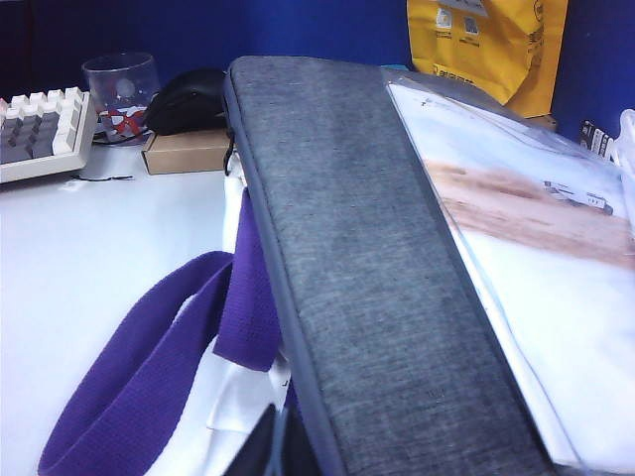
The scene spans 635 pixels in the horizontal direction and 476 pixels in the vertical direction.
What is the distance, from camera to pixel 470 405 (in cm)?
15.1

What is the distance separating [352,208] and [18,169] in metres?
0.378

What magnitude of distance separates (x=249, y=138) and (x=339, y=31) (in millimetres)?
369

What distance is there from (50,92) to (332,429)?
1.778ft

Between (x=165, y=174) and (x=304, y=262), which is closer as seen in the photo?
(x=304, y=262)

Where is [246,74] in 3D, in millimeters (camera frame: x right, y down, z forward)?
(-59, -124, 348)

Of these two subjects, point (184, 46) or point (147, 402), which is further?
point (184, 46)

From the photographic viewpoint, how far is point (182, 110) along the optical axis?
476 mm

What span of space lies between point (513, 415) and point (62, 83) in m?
0.645

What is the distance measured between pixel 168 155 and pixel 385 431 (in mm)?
405

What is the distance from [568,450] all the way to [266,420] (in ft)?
0.346

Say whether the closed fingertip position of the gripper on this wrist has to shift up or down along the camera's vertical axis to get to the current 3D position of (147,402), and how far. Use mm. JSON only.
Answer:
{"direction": "down", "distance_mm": 32}

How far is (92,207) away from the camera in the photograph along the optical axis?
0.435 metres

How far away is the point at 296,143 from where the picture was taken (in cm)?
28.2

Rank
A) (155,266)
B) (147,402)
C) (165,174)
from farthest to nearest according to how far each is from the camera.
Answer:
(165,174) → (155,266) → (147,402)

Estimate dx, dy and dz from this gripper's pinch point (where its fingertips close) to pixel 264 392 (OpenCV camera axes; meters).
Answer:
(-0.024, 0.050, 0.156)

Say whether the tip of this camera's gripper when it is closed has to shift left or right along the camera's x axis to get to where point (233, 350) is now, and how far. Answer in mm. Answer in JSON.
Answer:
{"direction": "left", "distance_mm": 35}

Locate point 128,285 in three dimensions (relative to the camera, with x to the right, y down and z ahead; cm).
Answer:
(-14.6, 3.6, 33.9)

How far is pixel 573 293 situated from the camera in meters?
0.199

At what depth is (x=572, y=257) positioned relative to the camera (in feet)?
0.721

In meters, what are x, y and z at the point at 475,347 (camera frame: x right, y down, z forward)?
(0.057, 0.041, 0.169)

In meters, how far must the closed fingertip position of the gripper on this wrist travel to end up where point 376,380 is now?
0.069

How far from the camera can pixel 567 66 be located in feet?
1.370

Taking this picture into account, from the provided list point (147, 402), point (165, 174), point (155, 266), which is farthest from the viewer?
point (165, 174)

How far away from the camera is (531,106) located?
44.6 cm

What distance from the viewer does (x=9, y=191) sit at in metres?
0.468

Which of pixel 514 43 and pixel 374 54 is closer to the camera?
pixel 514 43
